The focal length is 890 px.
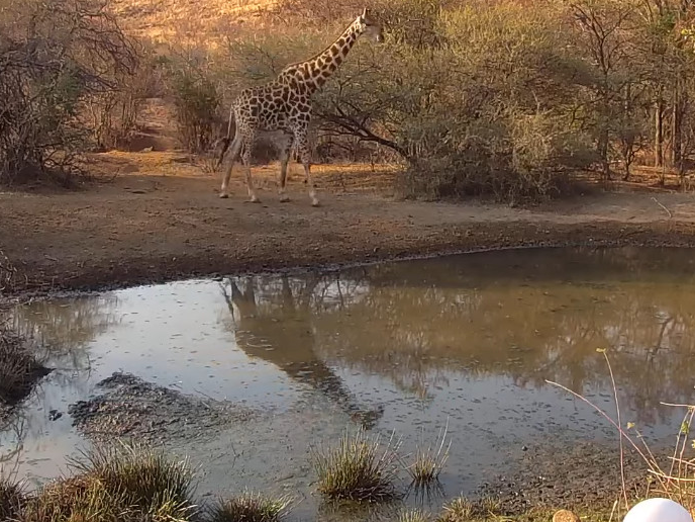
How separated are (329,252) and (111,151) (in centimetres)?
947

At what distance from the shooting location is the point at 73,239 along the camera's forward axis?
37.3ft

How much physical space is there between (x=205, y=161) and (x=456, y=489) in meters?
12.8

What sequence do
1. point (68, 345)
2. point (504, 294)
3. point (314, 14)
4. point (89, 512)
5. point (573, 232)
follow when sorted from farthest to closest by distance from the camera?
1. point (314, 14)
2. point (573, 232)
3. point (504, 294)
4. point (68, 345)
5. point (89, 512)

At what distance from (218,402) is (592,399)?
314 centimetres

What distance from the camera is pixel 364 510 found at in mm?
5494

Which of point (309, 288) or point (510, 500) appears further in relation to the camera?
point (309, 288)

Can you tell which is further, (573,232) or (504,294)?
(573,232)

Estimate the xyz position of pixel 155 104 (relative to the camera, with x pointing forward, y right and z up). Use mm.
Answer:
(24029, -5164, 4199)

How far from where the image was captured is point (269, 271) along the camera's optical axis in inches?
436

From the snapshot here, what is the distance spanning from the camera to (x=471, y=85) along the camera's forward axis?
1467 centimetres

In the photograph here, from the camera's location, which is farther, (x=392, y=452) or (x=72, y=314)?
(x=72, y=314)

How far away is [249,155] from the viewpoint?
1406 centimetres

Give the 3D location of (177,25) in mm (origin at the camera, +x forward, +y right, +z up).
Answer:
(37164, -7090, 9802)

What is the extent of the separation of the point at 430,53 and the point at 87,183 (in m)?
6.22

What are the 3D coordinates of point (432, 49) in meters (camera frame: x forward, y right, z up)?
(16.04, 1.55, 3.85)

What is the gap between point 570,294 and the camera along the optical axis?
10352mm

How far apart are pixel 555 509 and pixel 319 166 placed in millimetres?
13154

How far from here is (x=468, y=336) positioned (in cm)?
909

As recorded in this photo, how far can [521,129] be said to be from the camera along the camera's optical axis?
13.8 metres

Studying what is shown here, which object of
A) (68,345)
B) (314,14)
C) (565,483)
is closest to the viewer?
(565,483)

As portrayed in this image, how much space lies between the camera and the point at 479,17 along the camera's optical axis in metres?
14.9

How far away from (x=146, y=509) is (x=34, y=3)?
15049 mm
